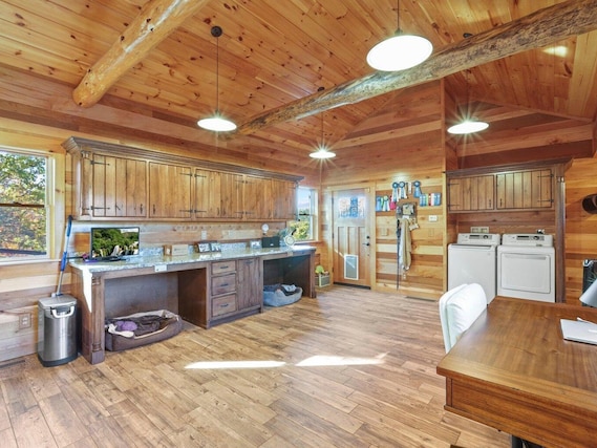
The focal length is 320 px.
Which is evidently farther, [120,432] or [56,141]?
[56,141]

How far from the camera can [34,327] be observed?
10.9ft

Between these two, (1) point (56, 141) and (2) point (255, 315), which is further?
(2) point (255, 315)

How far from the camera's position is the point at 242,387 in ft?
8.48

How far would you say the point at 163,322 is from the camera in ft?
12.5

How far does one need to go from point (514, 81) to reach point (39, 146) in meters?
5.80

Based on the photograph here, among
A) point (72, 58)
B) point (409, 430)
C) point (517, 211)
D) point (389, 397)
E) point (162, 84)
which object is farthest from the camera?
point (517, 211)

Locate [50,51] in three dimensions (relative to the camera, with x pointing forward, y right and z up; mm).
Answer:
(3126, -2413, 1679)

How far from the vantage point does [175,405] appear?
2.34 meters

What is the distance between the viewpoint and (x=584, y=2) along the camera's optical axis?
87.6 inches

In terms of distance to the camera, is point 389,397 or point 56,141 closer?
point 389,397

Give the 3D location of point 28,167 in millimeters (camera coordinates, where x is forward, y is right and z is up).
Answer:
(3393, -2850, 599)

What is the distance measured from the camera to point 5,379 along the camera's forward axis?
2.75 meters

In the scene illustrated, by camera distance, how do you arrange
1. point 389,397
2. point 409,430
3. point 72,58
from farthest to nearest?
point 72,58
point 389,397
point 409,430

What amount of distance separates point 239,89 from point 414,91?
10.2 ft

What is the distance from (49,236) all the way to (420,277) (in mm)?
5327

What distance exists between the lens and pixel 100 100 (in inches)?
147

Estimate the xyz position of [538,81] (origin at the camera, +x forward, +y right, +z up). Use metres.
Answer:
(3.95, 3.02, 1.79)

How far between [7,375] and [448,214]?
5.83m

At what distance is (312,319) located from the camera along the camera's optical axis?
4318mm

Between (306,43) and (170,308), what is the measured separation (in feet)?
12.9

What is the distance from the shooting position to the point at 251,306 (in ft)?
14.6

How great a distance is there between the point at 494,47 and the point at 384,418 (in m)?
3.15
